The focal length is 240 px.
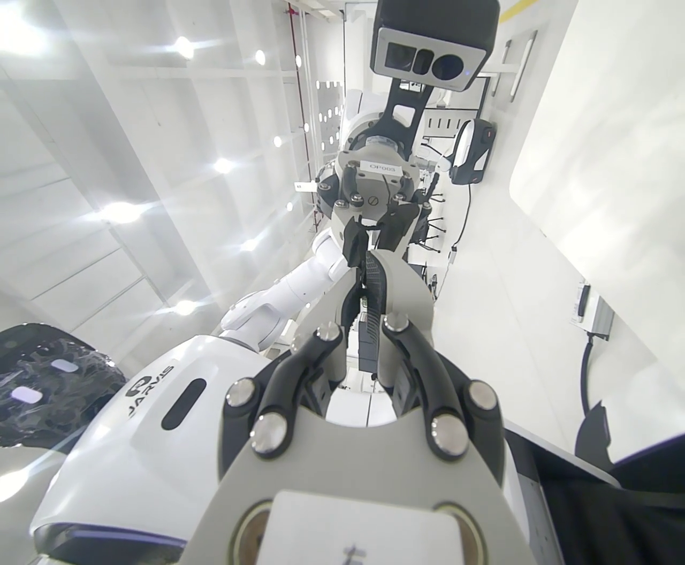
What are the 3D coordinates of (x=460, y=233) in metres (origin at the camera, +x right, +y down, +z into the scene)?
(1.392, -0.439, 3.394)

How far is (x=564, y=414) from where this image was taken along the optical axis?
46.78 inches

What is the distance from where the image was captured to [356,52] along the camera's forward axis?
5.828m

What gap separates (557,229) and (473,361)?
8.001 feet

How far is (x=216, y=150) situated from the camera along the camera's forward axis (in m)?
4.434

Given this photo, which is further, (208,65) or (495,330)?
(208,65)

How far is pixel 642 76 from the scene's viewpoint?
26.6cm

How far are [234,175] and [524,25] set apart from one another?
194.11 inches

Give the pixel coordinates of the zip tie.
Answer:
[369,227]

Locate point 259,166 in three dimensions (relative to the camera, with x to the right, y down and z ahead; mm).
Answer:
(-2387, -2248, 5467)

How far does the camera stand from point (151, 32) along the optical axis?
3.361m

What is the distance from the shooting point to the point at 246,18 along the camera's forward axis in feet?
15.432

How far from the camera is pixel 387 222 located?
0.166 metres

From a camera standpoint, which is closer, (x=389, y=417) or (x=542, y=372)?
(x=389, y=417)

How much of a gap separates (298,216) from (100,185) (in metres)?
4.195

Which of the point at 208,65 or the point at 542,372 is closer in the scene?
the point at 542,372

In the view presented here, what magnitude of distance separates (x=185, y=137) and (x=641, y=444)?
553.1 cm

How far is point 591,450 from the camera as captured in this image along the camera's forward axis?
609mm
